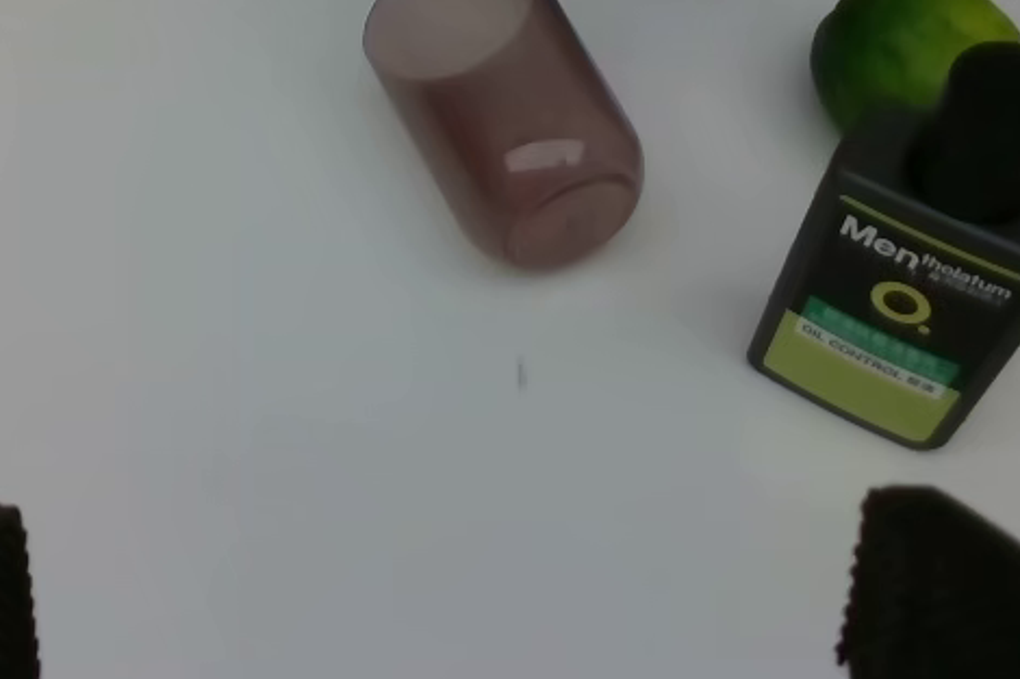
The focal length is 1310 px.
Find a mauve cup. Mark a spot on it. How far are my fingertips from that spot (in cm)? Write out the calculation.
Where the fingertips would meet: at (440, 538), depth ≈ 12.4 cm
Mauve cup: at (504, 111), depth ≈ 40.8 cm
Forward = object depth - fingertip depth = 40.8 - 12.4 = 28.4 cm
Right of the fingertips ≈ 2.8 cm
Down from the fingertips ≈ -6.3 cm
Distance = √(forward² + right² + down²) = √(28.4² + 2.8² + (-6.3)²) = 29.2 cm
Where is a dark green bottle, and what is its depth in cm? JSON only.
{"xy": [923, 263], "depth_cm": 33.9}
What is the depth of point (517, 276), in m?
0.442
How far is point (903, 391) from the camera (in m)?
0.379
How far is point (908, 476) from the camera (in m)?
0.401
